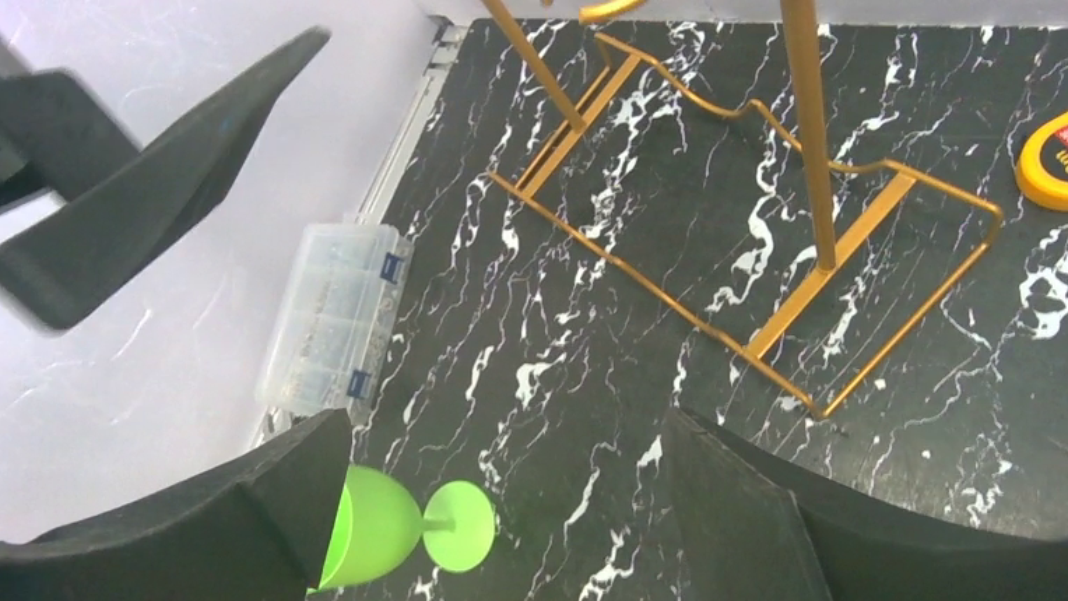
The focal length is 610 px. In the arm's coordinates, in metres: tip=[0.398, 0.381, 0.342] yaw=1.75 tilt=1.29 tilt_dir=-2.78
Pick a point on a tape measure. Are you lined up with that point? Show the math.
Tape measure: at (1061, 164)
Spot straight below the gripper: (755, 514)
Gap right in the image ≈ 0.203 m
Gap up in the image ≈ 0.183 m
Image right, in the arm's axes = (cos(yaw), sin(yaw)) = (cos(1.75), sin(1.75)) = (-0.178, 0.984)
Image up, in the arm's axes = (-sin(yaw), cos(yaw)) = (-0.984, -0.178)
Move = gap right × image right + gap up × image up = 0.203 × (-0.178, 0.984) + 0.183 × (-0.984, -0.178) = (-0.216, 0.167) m
Goal = tip + move = (0.398, 0.381) + (-0.216, 0.167) = (0.182, 0.548) m
Distance to move = √((-0.216)² + 0.167²) = 0.273 m
Lined up (within 0.02 m)? 0.273 ≥ 0.02, so no
